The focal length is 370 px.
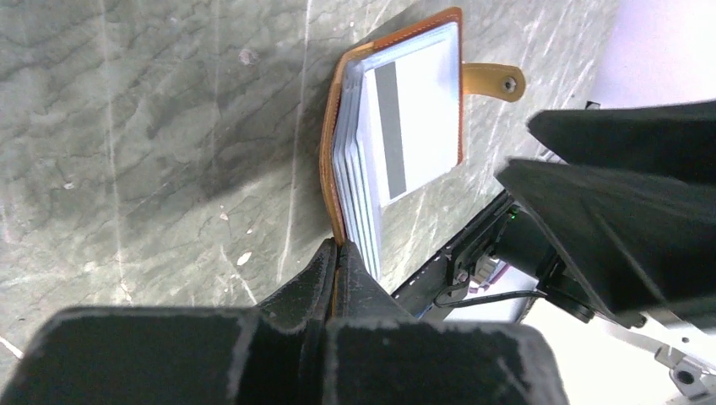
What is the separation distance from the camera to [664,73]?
47.0 cm

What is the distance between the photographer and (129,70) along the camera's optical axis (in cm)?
11.5

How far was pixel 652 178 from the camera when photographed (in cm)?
13.3

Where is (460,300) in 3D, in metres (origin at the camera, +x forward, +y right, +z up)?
(0.432, 0.123, -0.114)

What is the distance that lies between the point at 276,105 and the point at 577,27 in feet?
1.180

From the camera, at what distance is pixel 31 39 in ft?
0.319

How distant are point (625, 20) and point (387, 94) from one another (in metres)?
0.468

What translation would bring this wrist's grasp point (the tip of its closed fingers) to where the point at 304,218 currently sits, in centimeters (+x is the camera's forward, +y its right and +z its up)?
(5.2, -2.3, 1.0)

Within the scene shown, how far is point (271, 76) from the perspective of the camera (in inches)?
5.95

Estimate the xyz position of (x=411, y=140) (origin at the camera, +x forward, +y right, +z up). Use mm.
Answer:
(218, 33, 38)

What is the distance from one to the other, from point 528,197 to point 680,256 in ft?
0.189

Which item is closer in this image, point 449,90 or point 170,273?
point 170,273

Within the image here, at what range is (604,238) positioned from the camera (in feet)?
0.494

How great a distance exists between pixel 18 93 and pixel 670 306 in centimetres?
23.1

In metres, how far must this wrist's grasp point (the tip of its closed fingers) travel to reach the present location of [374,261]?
0.026

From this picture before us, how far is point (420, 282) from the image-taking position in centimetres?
34.8

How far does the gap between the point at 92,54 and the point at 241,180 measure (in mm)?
70

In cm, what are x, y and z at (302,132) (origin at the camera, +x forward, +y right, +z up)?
(17.5, -2.6, 3.5)

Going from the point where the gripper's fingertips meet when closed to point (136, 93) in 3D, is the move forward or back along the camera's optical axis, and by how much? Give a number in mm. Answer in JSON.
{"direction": "back", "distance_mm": 30}

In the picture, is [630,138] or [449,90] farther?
[449,90]

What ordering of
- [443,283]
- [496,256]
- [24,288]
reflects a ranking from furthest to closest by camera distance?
[496,256], [443,283], [24,288]

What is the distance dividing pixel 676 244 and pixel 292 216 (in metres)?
0.165

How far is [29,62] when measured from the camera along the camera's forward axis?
0.324 feet

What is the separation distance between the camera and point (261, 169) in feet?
0.549

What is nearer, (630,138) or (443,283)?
(630,138)

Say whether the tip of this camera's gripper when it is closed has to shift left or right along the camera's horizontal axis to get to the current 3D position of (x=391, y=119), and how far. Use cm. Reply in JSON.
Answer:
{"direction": "right", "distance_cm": 2.5}

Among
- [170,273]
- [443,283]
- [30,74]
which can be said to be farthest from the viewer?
[443,283]
